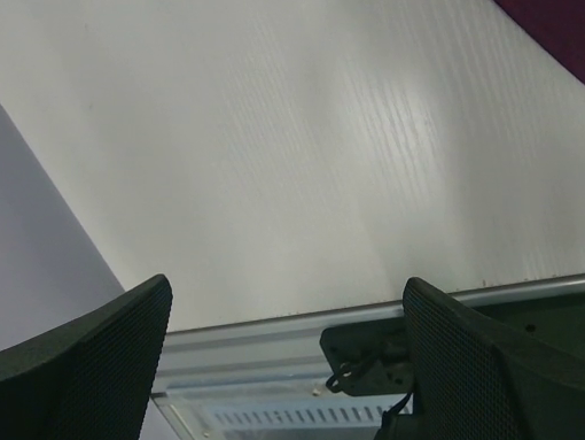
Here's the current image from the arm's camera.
The surface at column 511, row 398 lies at a distance from the surface at column 414, row 291 of about 2.3 inches.
The surface at column 205, row 156 is at a depth of 12.0 inches.
Between the surface at column 544, row 99 and the surface at column 387, row 176, the distance is 3.7 inches.
The camera depth at the surface at column 562, row 116 is 9.3 inches.
The surface at column 414, row 291 appears at a camera distance of 5.2 inches.
The real-world distance between the surface at column 441, row 430 and the surface at column 205, row 156 is approximately 9.3 inches.
